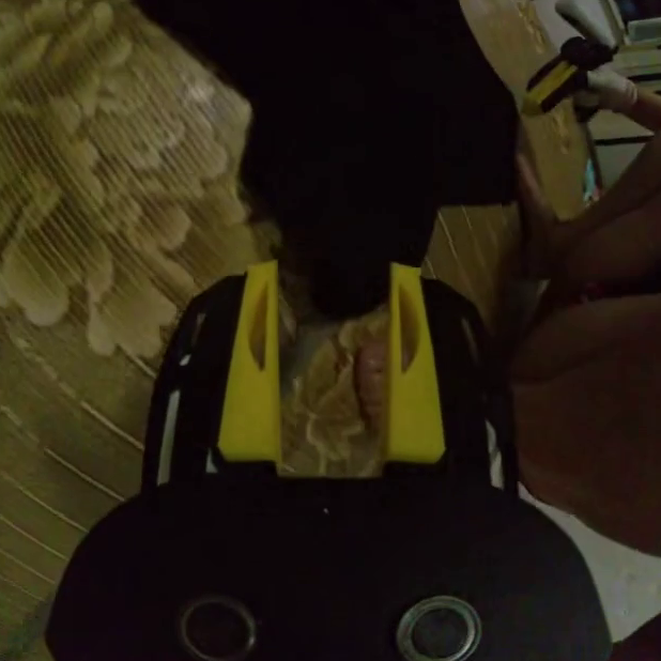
Is the surface at 414,89 in front of the surface at 352,71, as seen from the camera?
a: Yes
b: No
=> b
Give me the depth of the surface at 321,85.
a: 72.0 cm
b: 138.4 cm
c: 19.5 cm
d: 37.5 cm
=> c
how far apart the surface at 285,281 and the surface at 511,318
a: 46.0 cm
b: 77.9 cm
c: 27.1 cm
=> a
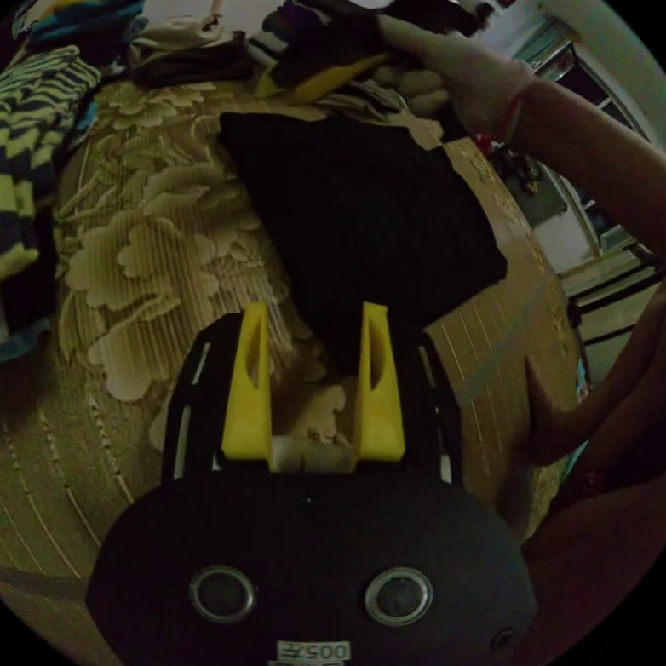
Is the surface at 308,508 in front of the surface at 309,419, as seen from the camera?
a: No
b: Yes
=> b
Give me the depth of the surface at 492,440.
a: 31.5 cm
b: 55.4 cm
=> a
how far apart the surface at 151,364 and the surface at 309,419
a: 8.6 cm
b: 5.5 cm
c: 13.3 cm
=> c
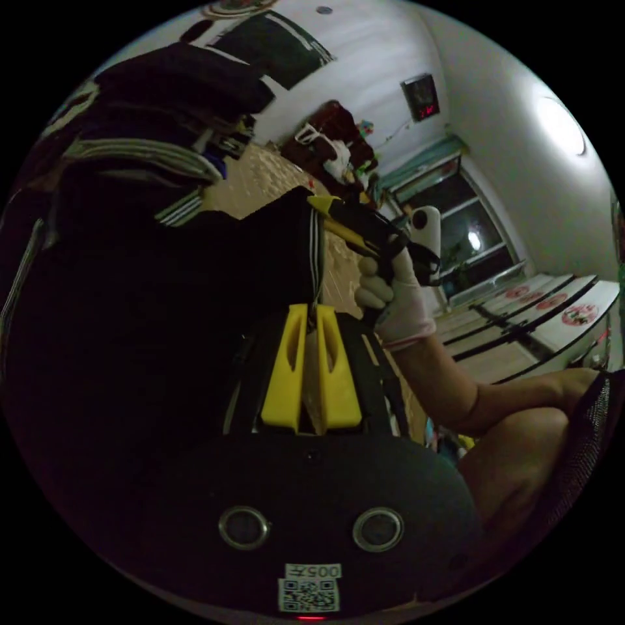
Is the surface at 306,450 in front of the surface at 333,381, as seen from the camera?
a: Yes
b: No
=> a
Give me the depth of the surface at 367,239.
a: 71.4 cm
b: 33.6 cm
c: 15.8 cm
=> c
how far apart the surface at 367,239 and the surface at 334,457
a: 11.2 cm
b: 16.7 cm
=> b
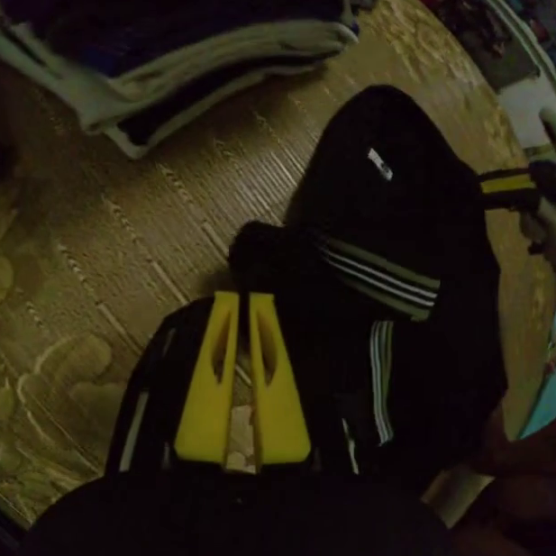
Give me the depth of the surface at 97,448.
a: 14.6 cm
b: 44.0 cm
c: 8.5 cm
d: 25.4 cm
=> a
how far apart the surface at 34,285 and the surface at 68,186
a: 12.7 cm
b: 8.5 cm
c: 28.5 cm
d: 19.0 cm
=> b
